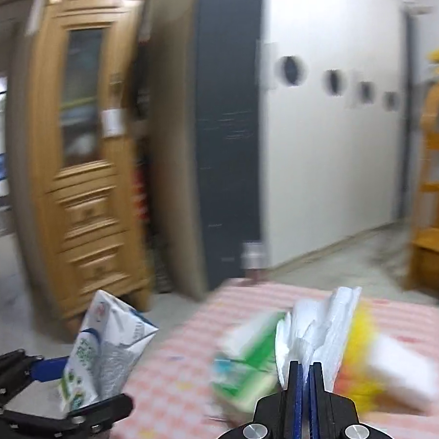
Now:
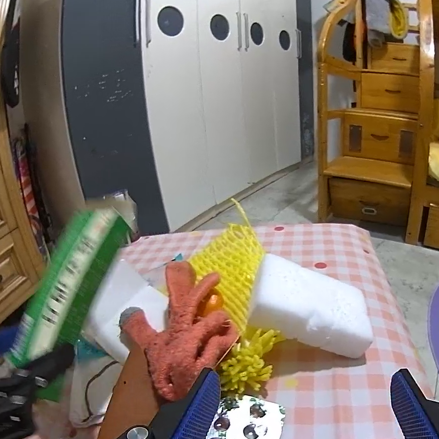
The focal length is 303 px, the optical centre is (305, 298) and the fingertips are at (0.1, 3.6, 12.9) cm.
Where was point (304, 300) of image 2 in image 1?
[395, 366]
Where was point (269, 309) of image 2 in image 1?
[375, 369]
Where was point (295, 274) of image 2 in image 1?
[394, 348]
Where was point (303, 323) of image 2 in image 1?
[393, 381]
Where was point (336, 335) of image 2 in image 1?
[412, 393]
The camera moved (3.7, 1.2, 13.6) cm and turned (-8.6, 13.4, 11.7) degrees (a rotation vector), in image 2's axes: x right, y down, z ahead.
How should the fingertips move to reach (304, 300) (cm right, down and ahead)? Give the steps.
Same point in image 1: (395, 366)
Lens distortion: too large to triangulate
Estimated depth: about 23.0 cm
Right of the camera = (x - centre x) * depth / focal length = (304 - 305) * 23.0 / 303 = -0.1 cm
Down from the camera = (y - centre y) * depth / focal length = (300 - 298) * 23.0 / 303 = 0.2 cm
Offset = (right, down, depth) - fingertips = (-0.1, 0.2, 23.0) - (0.1, 3.6, 12.9) = (-0.2, -3.4, 10.1) cm
Between the fingers? no
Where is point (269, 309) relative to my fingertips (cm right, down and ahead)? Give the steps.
Same point in image 1: (375, 369)
Lens distortion: too large to triangulate
Estimated depth: about 21.4 cm
Right of the camera = (x - centre x) * depth / focal length = (269 - 305) * 21.4 / 303 = -2.5 cm
Down from the camera = (y - centre y) * depth / focal length = (309 - 298) * 21.4 / 303 = 0.8 cm
Offset = (right, down, depth) - fingertips = (-2.5, 0.8, 21.4) - (0.1, 3.6, 12.9) = (-2.6, -2.8, 8.5) cm
Between the fingers? no
